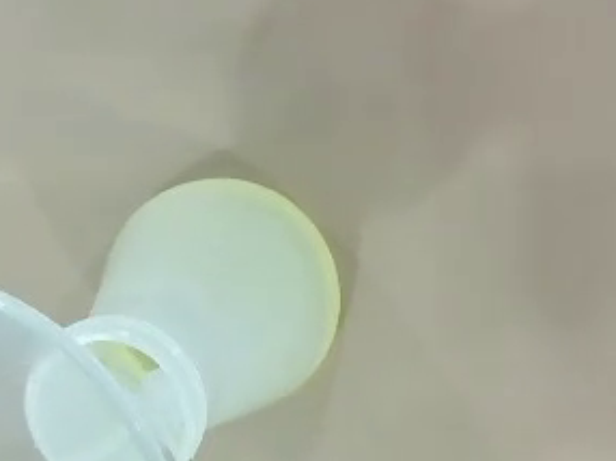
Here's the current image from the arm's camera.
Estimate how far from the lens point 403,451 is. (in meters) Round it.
0.35 meters
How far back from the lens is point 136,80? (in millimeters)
348 millimeters
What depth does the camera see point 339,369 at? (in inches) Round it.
14 inches
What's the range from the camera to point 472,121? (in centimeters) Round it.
33 centimeters
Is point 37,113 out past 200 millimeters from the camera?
Yes
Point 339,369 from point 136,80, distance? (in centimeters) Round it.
16 centimeters
